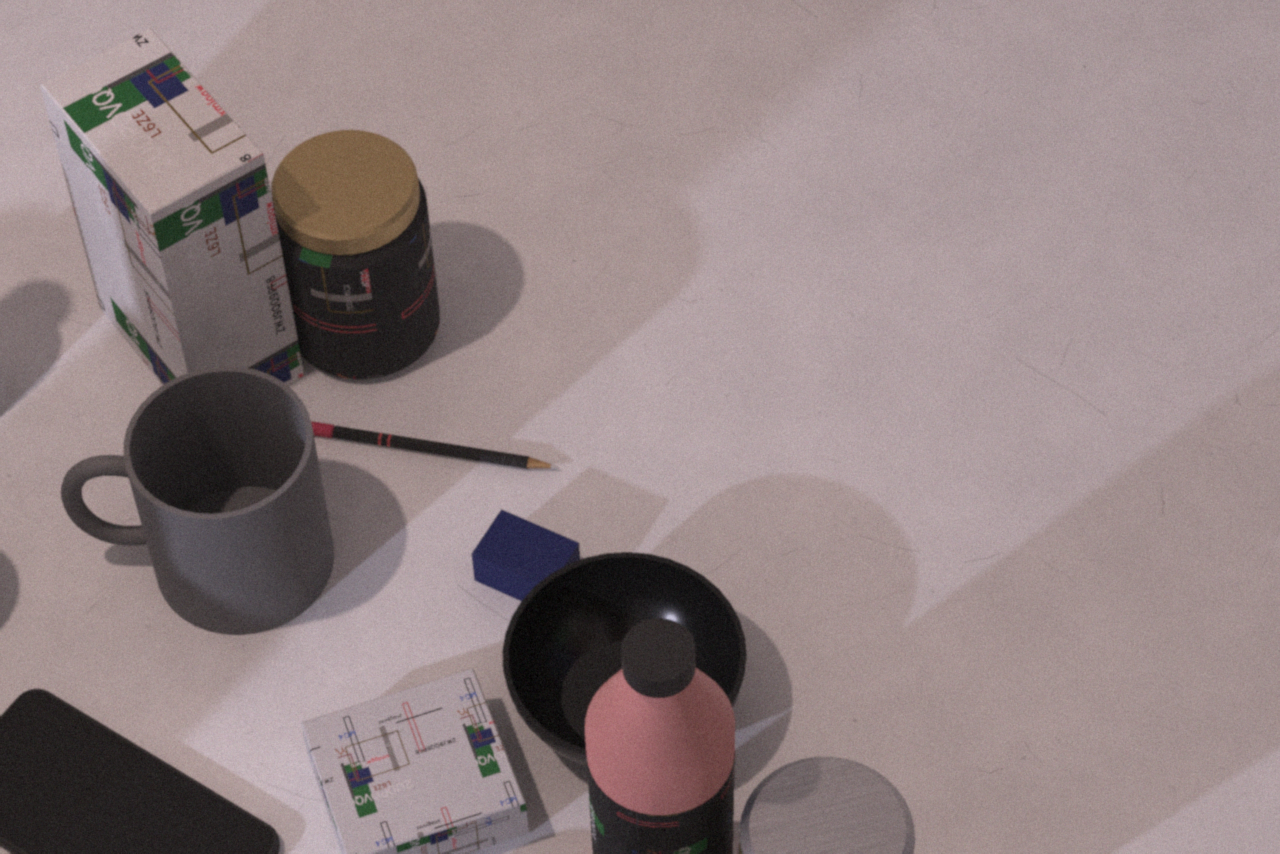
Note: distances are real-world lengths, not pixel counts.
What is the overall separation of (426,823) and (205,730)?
0.13 m

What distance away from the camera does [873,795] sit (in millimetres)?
1216

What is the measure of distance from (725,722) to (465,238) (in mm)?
436

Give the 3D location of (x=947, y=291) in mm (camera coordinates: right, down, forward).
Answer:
(163, -72, 1519)

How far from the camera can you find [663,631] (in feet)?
3.81

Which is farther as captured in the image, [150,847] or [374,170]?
[374,170]

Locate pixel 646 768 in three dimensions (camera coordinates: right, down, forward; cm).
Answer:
(0.3, 14.0, 118.2)

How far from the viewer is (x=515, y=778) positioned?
131.5 cm

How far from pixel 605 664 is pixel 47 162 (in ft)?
1.49

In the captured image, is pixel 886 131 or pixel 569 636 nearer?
pixel 569 636

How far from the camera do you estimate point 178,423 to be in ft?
4.55

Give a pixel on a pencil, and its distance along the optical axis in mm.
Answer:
(428, 446), 1457 mm

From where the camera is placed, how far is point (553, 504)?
4.731ft

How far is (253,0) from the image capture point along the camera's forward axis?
1.66 m

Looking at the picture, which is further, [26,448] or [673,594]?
[26,448]

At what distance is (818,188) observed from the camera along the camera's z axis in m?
1.56

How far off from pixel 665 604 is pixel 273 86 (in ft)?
1.39

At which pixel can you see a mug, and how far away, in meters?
(221, 468), 1.431 meters

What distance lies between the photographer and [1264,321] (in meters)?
1.50
